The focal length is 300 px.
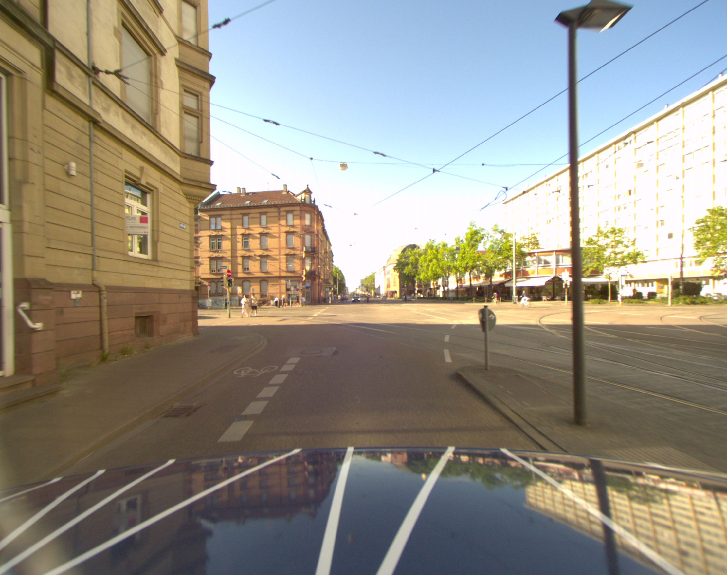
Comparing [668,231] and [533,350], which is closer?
[533,350]

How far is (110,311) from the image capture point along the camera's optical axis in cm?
680

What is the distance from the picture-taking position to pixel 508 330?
1710 centimetres

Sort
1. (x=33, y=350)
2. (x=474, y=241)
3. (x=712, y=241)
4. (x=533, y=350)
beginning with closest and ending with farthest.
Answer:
(x=33, y=350)
(x=533, y=350)
(x=712, y=241)
(x=474, y=241)

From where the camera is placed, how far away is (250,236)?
162 ft

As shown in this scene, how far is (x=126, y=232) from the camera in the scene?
7.62m

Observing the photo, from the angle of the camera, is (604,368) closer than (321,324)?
Yes

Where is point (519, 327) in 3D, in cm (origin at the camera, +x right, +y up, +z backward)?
(934, -245, -1825)

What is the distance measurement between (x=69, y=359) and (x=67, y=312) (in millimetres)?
930

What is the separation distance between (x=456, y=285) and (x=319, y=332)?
238 feet

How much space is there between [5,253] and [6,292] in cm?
56

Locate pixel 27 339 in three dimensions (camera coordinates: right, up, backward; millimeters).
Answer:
(-4844, -755, -4071)

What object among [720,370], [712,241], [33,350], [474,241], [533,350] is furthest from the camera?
[474,241]

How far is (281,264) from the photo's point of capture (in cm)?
4878

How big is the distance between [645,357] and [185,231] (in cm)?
1509

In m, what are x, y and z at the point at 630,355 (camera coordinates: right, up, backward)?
(8.21, -2.10, -9.45)

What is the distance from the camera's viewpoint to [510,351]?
1034 centimetres

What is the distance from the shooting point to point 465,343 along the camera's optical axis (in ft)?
40.8

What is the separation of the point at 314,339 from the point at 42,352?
294 inches

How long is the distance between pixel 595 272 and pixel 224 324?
144 ft

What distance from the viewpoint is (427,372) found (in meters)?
7.71

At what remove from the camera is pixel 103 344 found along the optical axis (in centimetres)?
641
